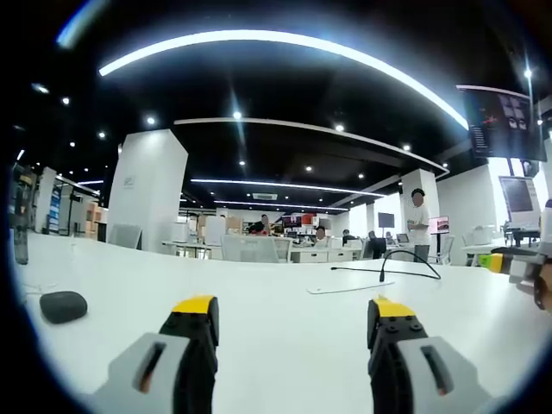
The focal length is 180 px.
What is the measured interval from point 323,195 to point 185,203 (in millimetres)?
4768

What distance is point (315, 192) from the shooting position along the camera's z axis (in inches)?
231.51

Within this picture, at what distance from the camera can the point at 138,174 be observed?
2.038m

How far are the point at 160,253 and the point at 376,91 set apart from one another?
13.423ft

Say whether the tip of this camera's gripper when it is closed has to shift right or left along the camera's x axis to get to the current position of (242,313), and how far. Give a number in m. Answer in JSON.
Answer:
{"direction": "left", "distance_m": 0.087}

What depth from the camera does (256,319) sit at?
0.931 ft

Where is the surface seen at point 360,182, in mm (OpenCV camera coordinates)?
(2371, -982, 5621)

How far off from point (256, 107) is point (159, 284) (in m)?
2.912

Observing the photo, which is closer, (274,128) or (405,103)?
(405,103)

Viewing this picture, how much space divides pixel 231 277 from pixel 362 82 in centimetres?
269.3

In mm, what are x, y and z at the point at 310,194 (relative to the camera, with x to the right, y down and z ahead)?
(691, -582, 5933)

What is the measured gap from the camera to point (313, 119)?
2.862m

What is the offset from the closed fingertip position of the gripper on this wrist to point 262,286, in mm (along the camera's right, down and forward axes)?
(-78, 177, 395)

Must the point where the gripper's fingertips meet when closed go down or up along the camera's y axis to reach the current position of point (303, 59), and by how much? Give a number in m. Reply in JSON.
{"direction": "up", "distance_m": 1.923}

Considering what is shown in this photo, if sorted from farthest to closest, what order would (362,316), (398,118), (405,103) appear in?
(398,118) → (405,103) → (362,316)

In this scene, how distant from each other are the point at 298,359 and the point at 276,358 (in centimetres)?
2.7

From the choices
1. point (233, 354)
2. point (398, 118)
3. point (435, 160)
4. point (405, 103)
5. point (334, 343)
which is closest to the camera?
point (233, 354)

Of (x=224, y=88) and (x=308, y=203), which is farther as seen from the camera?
(x=308, y=203)

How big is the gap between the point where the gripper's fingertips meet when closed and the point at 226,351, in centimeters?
15.5

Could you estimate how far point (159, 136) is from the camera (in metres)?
2.184

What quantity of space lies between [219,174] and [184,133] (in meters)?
2.194

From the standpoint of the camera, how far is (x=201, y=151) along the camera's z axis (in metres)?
3.789

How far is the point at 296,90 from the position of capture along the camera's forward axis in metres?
2.217

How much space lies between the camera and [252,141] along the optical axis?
3.574 m

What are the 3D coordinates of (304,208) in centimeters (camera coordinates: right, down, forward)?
(50.6, -13.3, 611.6)

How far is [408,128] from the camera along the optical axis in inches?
103.62

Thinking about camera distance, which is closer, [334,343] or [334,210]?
[334,343]
